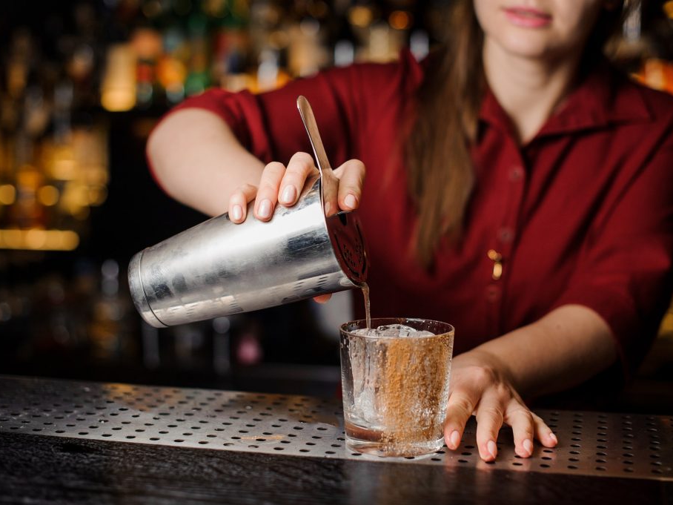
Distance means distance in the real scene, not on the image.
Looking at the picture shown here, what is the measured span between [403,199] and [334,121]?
22 cm

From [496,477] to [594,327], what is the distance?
0.58 metres

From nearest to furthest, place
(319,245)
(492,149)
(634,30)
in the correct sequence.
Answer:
(319,245), (492,149), (634,30)

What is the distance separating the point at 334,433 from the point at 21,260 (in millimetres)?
2904

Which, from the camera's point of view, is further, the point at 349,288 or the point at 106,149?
the point at 106,149

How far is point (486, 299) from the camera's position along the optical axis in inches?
67.7

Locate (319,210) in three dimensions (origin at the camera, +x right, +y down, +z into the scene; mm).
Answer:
(-19, -48, 998)

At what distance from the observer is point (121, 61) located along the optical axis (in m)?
3.50

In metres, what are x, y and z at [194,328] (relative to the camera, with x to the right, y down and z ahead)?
(-0.55, 0.30, 3.34)

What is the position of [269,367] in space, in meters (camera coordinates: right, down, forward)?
(-0.24, 0.42, 3.13)

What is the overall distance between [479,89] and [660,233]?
45 centimetres

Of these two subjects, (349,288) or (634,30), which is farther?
(634,30)

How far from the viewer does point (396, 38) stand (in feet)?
11.1

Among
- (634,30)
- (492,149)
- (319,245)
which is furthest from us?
(634,30)

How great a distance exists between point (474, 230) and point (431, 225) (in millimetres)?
95

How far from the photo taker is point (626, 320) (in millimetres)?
1492

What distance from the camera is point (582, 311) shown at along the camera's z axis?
1.50 m

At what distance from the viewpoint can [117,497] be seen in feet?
2.92

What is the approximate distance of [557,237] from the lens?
1707 millimetres

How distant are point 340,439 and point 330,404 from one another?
0.65ft

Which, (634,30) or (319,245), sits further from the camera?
(634,30)

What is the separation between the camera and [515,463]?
3.36ft

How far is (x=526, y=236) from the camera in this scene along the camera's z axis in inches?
67.9
